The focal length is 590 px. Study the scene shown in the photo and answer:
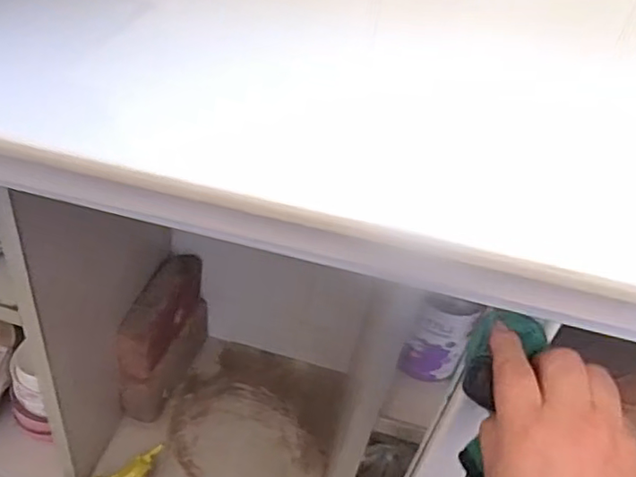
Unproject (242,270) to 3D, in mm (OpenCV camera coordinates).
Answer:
(-144, 60, 1083)

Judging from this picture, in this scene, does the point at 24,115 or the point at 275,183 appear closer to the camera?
the point at 24,115

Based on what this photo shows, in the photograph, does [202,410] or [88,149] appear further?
[202,410]

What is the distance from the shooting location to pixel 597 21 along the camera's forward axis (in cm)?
77.0

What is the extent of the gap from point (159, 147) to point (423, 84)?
37.6 cm

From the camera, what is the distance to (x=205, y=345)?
45.89 inches

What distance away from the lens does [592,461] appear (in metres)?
0.30

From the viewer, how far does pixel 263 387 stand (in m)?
1.12

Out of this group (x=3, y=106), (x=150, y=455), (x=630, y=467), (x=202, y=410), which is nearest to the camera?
(x=630, y=467)

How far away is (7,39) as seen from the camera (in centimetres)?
58.9

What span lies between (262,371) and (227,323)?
0.386 ft

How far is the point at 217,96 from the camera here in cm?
81.6

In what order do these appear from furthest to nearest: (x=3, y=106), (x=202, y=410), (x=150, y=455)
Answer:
(x=202, y=410) → (x=150, y=455) → (x=3, y=106)

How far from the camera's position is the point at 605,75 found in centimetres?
82.8

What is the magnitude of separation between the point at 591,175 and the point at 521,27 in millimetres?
290

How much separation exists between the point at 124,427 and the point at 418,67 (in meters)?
0.77

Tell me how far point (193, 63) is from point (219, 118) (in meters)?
0.08

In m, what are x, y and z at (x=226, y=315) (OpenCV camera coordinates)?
(-0.181, 0.150, 1.122)

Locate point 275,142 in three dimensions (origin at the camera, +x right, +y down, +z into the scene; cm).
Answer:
(-6.5, -13.9, 85.7)

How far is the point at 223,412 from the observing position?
3.472ft

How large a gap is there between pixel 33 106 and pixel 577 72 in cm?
68.1

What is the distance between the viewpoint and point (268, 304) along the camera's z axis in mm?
1096
